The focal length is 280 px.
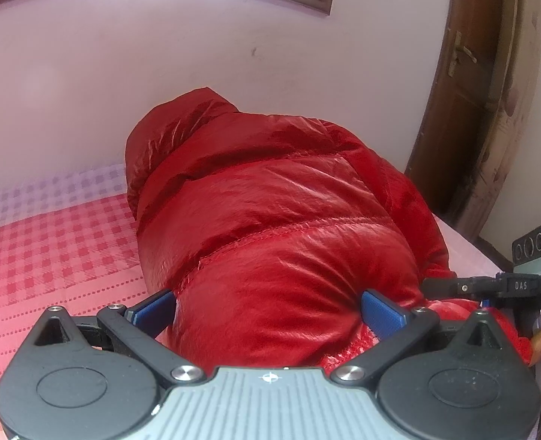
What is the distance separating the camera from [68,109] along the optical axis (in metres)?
0.29

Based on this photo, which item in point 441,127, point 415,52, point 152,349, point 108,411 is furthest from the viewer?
point 441,127

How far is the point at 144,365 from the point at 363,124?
0.67 metres

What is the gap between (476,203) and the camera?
1005mm

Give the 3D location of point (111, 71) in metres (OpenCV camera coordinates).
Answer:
(-0.216, -0.203, 0.297)

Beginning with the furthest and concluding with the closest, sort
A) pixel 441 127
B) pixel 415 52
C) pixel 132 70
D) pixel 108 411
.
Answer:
pixel 441 127
pixel 415 52
pixel 132 70
pixel 108 411

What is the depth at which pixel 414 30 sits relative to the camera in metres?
0.53

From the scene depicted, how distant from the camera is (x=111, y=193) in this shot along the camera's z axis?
347 mm

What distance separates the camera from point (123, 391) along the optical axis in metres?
0.05

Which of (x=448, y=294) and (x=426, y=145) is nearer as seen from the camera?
(x=448, y=294)

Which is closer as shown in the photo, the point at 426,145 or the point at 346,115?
the point at 346,115

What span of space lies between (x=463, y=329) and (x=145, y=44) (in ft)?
1.41

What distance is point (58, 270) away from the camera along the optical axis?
228 millimetres

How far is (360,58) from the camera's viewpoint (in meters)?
0.51

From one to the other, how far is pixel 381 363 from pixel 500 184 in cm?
137.6

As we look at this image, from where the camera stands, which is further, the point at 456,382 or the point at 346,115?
the point at 346,115

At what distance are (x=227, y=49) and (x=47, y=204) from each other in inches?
13.83

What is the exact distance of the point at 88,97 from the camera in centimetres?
29.7

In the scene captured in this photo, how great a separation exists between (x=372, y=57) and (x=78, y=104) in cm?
57.9

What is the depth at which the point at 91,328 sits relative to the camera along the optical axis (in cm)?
7.9

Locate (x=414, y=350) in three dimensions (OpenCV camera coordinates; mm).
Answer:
(44, 39, 70)

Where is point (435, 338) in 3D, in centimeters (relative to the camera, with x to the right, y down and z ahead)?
(5.6, 4.0, 7.7)
